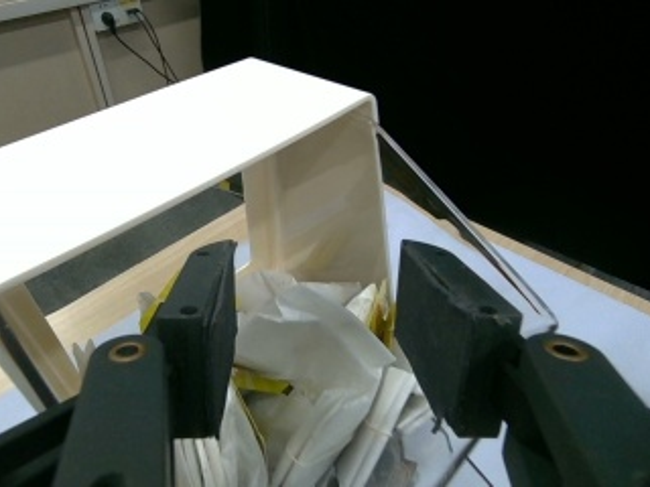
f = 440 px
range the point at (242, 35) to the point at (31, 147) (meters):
1.345
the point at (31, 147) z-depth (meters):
0.126
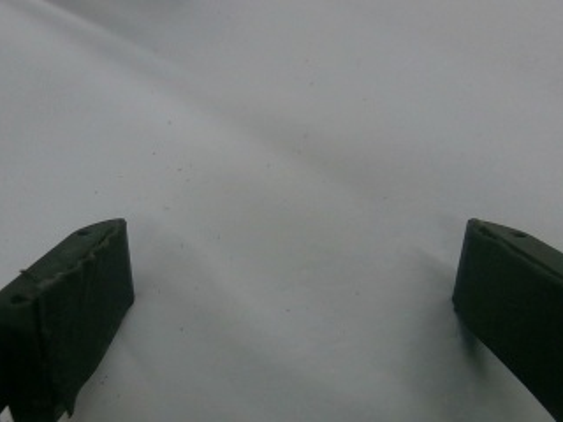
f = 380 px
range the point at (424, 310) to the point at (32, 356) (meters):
0.100
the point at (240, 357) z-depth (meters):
0.107
